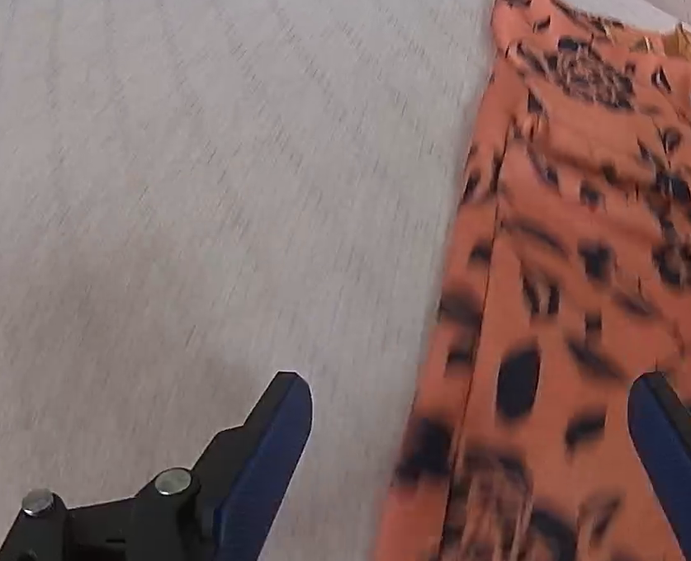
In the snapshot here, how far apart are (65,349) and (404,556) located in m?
0.132

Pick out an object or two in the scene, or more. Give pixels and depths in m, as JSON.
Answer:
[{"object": "pale pink quilted bedspread", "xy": [155, 141], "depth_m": 0.212}]

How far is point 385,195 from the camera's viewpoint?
21.9 cm

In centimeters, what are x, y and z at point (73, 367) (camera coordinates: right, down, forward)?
(-9.7, 3.1, 15.8)

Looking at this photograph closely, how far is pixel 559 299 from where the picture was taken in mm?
195

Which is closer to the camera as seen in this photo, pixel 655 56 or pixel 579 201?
pixel 579 201

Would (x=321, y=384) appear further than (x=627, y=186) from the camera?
No

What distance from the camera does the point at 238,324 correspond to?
0.581 ft

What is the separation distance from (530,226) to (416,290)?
62mm

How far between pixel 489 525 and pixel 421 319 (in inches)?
3.16

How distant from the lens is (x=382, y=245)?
20.5cm

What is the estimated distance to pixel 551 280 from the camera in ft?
0.652

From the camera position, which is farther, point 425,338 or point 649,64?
point 649,64

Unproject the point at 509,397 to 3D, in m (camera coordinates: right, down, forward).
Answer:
(0.056, 0.042, 0.169)

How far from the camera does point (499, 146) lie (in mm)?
229

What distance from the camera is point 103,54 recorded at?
0.778 ft

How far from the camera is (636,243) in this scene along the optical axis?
22.0 cm

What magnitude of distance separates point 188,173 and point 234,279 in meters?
0.055
